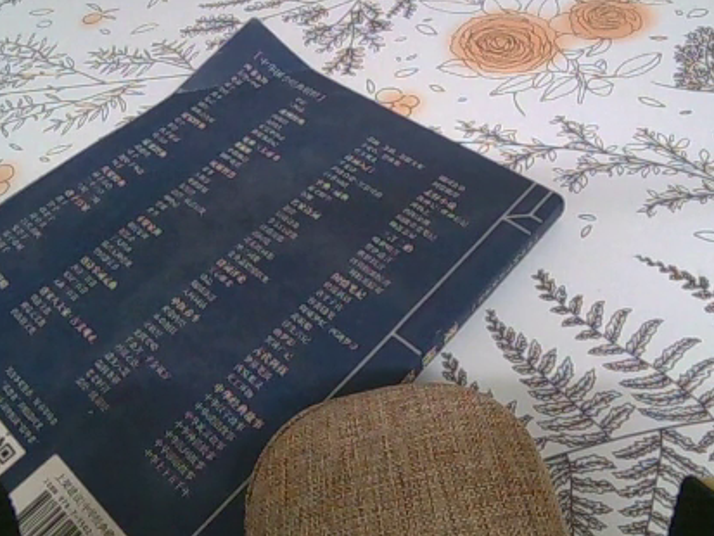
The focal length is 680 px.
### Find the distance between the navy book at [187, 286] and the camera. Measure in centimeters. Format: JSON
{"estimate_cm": 18.5}

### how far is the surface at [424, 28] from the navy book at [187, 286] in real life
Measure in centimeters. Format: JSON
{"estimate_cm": 14.9}

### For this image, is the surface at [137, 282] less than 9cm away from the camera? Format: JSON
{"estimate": false}

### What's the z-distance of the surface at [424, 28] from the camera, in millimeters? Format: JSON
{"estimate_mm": 268}

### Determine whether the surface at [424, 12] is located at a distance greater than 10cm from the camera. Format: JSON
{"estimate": true}

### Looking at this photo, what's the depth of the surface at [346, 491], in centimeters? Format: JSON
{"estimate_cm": 12.6}

